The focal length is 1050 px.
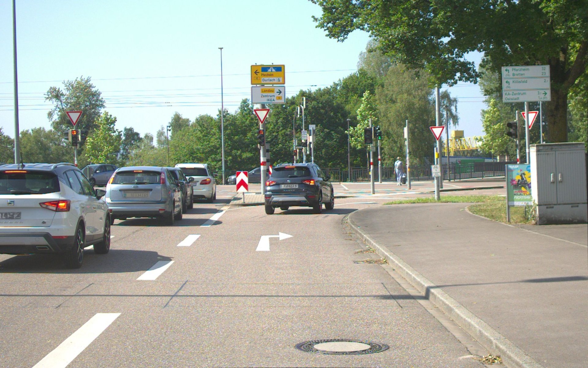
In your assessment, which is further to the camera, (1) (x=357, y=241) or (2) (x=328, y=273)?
(1) (x=357, y=241)

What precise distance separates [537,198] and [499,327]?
43.6 ft

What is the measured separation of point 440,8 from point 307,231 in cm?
642

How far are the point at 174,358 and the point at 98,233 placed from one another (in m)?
7.88

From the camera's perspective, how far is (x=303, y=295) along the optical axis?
40.6ft

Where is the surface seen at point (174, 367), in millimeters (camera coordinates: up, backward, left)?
(-1410, -7969, 890)

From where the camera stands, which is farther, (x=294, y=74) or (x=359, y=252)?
(x=294, y=74)

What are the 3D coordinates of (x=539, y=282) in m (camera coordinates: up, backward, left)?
(-1.18, -12.17, -2.87)

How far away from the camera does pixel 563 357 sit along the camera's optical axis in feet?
25.2

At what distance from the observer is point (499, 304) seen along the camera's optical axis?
10604 mm

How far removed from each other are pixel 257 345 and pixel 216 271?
611 centimetres

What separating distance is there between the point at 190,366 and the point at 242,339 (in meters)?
1.40

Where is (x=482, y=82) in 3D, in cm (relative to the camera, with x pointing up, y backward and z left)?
(286, -3105, -563)

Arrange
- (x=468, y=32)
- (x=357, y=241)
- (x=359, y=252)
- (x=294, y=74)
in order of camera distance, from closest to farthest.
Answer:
(x=359, y=252)
(x=357, y=241)
(x=468, y=32)
(x=294, y=74)

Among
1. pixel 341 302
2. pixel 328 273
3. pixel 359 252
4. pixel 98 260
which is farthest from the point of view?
pixel 359 252

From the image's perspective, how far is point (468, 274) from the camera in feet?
44.0

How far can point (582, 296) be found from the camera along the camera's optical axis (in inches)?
429

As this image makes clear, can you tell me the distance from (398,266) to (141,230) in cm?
959

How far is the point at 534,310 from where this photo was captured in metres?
10.1

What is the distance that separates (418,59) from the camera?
2440 centimetres

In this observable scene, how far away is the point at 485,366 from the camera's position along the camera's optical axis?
7.89 m

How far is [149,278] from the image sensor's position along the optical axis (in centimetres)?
1402

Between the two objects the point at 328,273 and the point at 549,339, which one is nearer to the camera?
the point at 549,339
